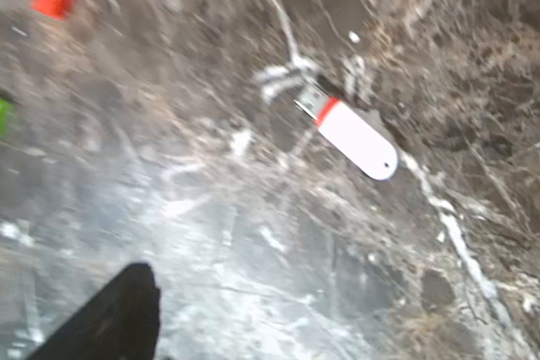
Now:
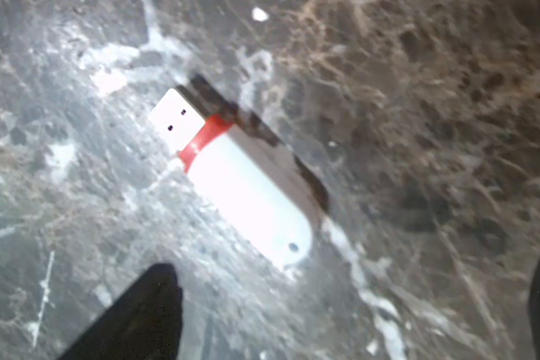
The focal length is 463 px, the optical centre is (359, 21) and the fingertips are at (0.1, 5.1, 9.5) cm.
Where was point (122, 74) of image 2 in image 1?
[277, 84]
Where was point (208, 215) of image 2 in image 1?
[331, 164]
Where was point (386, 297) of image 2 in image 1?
[445, 198]
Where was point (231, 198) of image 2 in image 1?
[347, 140]
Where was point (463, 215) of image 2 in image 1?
[483, 135]
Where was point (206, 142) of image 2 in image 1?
[328, 111]
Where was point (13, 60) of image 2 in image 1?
[213, 86]
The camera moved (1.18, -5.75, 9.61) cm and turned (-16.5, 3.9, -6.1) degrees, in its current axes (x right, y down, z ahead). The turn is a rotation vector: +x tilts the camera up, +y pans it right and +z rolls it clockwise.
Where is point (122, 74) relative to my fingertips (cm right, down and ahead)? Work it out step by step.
In image 1: (277, 84)
Lens distortion: small
With the camera's turn undone = (277, 84) rotated by (16.5, -3.9, 6.1) degrees = (244, -61)
Disparity in y = -61 − 74 = -135 px
Pixels from centre = -61 − 21 = -82 px
Depth = (focal length × move down − pixels from centre × move ahead) ÷ disparity = (463 × (-5.75) − (-82) × 9.61) ÷ (-135) = (-2662.25 − (-788.02)) ÷ (-135) = -1874.23 ÷ (-135) = 13.9 cm
Right of the camera = (x − centre x) × depth ÷ focal length = (122 − 359) × 13.9 ÷ 463 = -7.1 cm
Down from the camera = (y − centre y) × depth ÷ focal length = (74 − 21) × 13.9 ÷ 463 = 1.6 cm
From the fingertips = (right, down, depth) − fingertips = (-7.1, 1.6, 13.9) − (0.1, 5.1, 9.5) = (-7.2, -3.5, 4.4) cm
Would closing now pinch that exact spot? no
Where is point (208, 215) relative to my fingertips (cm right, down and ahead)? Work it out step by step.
In image 1: (331, 164)
Lens distortion: small
With the camera's turn undone = (331, 164) rotated by (16.5, -3.9, 6.1) degrees = (293, 22)
Disparity in y = 22 − 215 = -193 px
Pixels from centre = 22 − 21 = 1 px
Depth = (focal length × move down − pixels from centre × move ahead) ÷ disparity = (463 × (-5.75) − 1 × 9.61) ÷ (-193) = (-2662.25 − 9.61) ÷ (-193) = -2671.86 ÷ (-193) = 13.8 cm
Right of the camera ≈ -4.5 cm
Down from the camera ≈ 5.4 cm
From the fingertips = (right, down, depth) − fingertips = (-4.5, 5.4, 13.8) − (0.1, 5.1, 9.5) = (-4.6, 0.3, 4.3) cm
Would closing now pinch that exact spot? no
